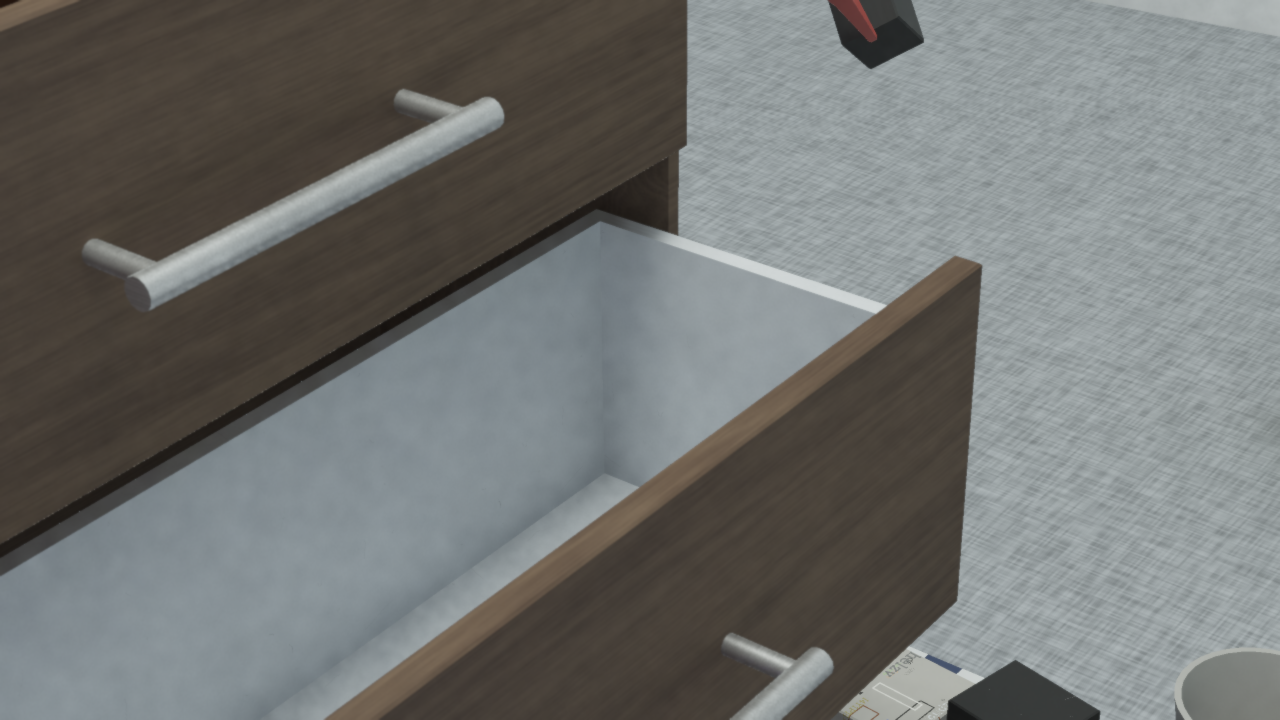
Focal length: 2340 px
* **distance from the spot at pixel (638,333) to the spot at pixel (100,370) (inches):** 12
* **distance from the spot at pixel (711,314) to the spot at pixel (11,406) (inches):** 13
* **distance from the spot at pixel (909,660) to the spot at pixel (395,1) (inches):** 20
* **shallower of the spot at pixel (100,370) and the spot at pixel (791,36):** spot at pixel (100,370)
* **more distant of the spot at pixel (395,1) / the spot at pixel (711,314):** spot at pixel (711,314)
